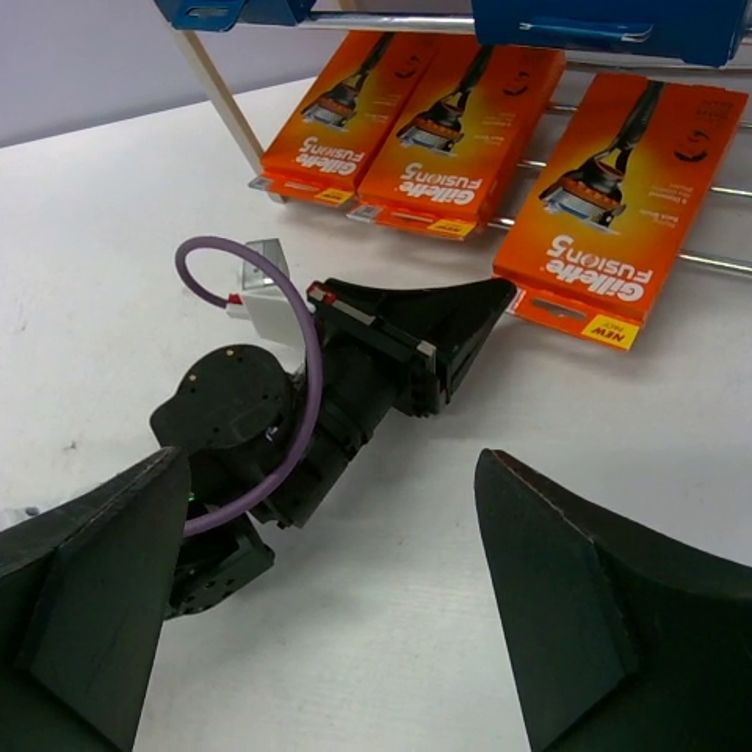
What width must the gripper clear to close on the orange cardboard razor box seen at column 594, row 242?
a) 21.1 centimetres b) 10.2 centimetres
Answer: b)
